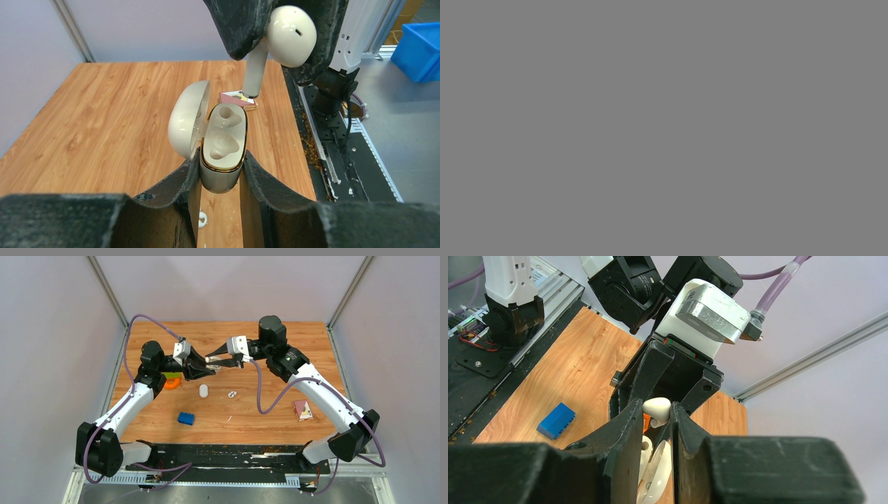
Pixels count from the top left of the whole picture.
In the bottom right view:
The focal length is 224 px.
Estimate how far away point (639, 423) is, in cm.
13.4
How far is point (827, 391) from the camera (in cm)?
65.4
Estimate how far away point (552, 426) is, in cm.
43.9
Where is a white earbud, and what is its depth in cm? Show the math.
Position in the image: (657, 406)
Edge pixels: (653, 398), (665, 423)
Span in the image = sqrt((665 - 653)^2 + (423 - 398)^2) = 28 px
Actual span: about 1.7 cm
Distance from the camera = focal length * actual span / span in the image = 224 * 1.7 / 28 = 13.6 cm
